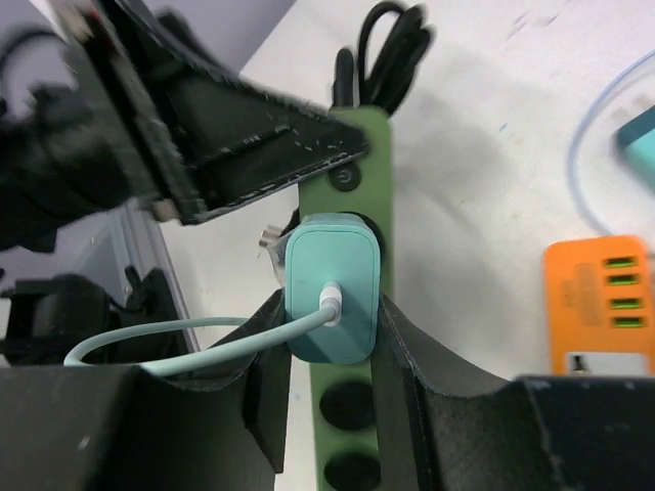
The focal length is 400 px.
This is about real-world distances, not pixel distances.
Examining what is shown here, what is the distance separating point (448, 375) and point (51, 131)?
0.641 ft

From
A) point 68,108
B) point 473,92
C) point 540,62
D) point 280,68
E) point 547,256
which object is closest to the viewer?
point 68,108

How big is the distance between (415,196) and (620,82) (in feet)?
0.510

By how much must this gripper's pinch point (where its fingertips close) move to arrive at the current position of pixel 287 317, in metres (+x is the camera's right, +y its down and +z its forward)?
(-0.013, 0.002, -0.027)

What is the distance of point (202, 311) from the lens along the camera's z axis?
1.469 ft

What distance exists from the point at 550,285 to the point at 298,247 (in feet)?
0.557

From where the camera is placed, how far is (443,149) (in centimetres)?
32.5

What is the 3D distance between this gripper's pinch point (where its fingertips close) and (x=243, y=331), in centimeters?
5.2

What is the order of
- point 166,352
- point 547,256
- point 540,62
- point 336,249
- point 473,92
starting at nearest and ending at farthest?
point 336,249
point 547,256
point 540,62
point 473,92
point 166,352

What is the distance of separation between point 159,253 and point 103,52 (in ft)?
1.325

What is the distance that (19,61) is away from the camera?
17.92 inches

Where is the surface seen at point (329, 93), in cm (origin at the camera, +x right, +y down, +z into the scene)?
(-0.7, -16.8, 42.6)

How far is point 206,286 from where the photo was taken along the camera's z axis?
45.5 cm

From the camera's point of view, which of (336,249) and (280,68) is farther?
(280,68)

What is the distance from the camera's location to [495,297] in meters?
0.269

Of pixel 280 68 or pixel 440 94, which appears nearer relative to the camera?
pixel 440 94

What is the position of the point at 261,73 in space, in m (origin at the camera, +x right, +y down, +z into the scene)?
(-0.096, -0.230, 0.516)

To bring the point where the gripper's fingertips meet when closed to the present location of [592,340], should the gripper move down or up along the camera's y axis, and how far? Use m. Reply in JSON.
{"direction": "down", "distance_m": 0.028}

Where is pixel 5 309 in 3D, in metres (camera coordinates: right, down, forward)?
(-0.268, 0.047, 0.323)

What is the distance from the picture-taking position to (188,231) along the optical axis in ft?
1.668

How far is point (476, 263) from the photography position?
0.928 ft

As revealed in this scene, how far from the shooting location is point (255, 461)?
0.064 m

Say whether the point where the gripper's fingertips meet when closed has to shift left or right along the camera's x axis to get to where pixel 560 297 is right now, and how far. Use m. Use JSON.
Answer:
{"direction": "right", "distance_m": 0.125}

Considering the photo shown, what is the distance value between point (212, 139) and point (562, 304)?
0.651 feet

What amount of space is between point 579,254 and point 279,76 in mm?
400

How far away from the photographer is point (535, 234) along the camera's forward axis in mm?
266
